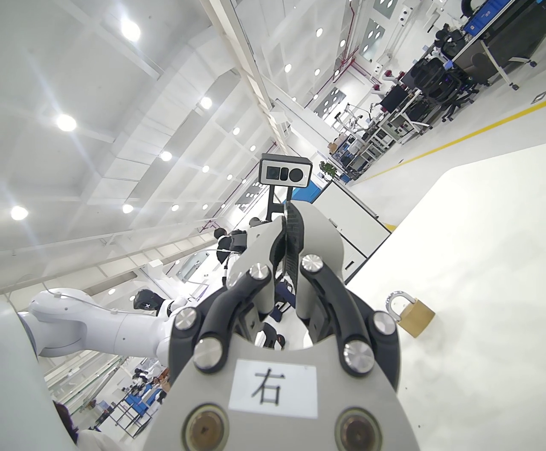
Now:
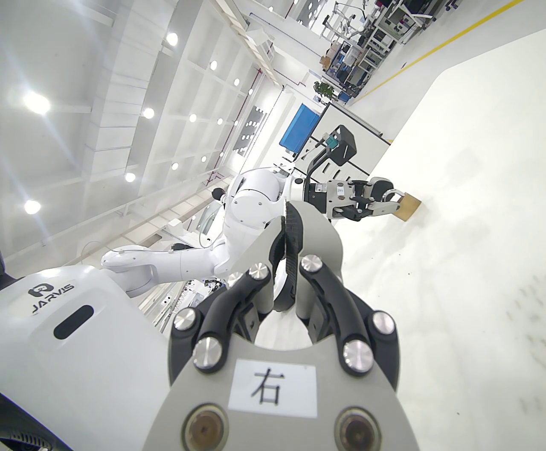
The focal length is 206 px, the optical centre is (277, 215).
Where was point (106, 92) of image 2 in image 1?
[133, 129]
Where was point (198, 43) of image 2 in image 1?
[227, 111]
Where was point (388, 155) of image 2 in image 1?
[391, 242]
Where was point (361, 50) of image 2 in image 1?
[364, 144]
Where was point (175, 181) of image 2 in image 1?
[171, 222]
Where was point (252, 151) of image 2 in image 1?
[253, 208]
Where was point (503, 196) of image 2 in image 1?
out of view
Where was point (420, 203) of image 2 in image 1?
[434, 315]
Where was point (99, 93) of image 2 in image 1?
[125, 129]
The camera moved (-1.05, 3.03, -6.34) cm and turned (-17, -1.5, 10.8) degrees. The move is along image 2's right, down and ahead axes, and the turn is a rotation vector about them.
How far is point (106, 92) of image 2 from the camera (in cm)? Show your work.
In image 1: (133, 129)
Lens distortion: too large to triangulate
Depth ≈ 274.9 cm
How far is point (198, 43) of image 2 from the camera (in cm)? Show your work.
In image 1: (227, 111)
Lens distortion: too large to triangulate
Depth ≈ 374.4 cm
